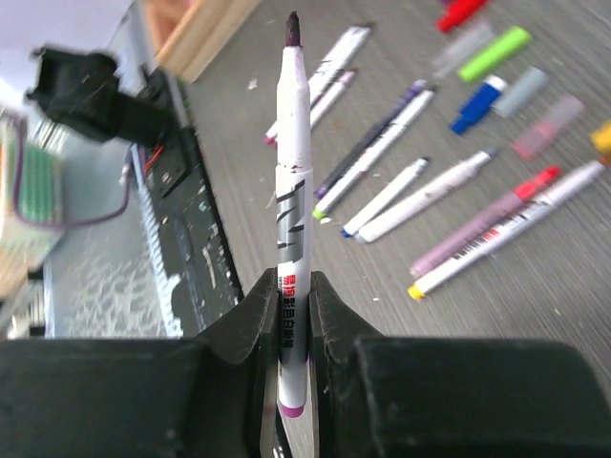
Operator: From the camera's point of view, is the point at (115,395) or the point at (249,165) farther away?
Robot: point at (249,165)
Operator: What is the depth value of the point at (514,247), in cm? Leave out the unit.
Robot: 22.4
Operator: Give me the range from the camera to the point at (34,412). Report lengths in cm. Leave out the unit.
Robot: 3.0
